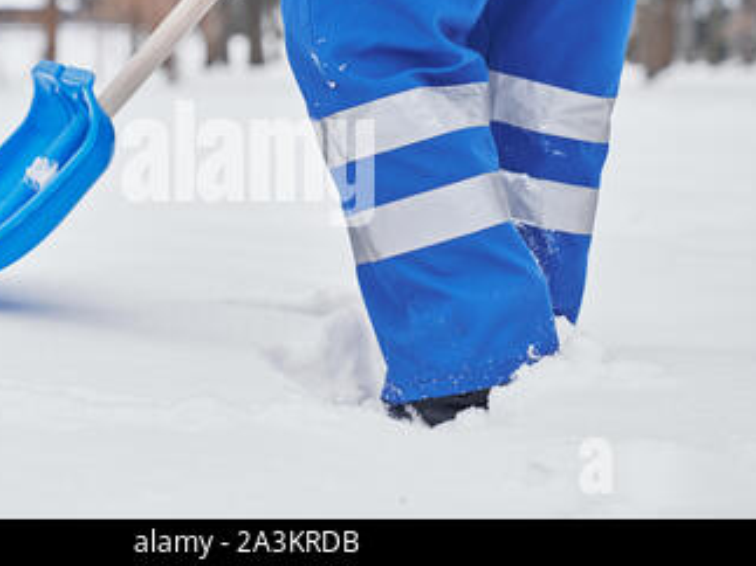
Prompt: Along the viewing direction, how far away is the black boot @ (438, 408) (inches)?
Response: 87 inches

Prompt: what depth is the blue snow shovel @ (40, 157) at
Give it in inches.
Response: 106 inches

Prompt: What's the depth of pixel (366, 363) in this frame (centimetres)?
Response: 247 centimetres

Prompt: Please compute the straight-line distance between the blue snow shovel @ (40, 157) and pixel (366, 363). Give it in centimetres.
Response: 65 centimetres

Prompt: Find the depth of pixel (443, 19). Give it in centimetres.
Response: 222 centimetres

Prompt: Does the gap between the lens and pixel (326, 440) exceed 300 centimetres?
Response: no

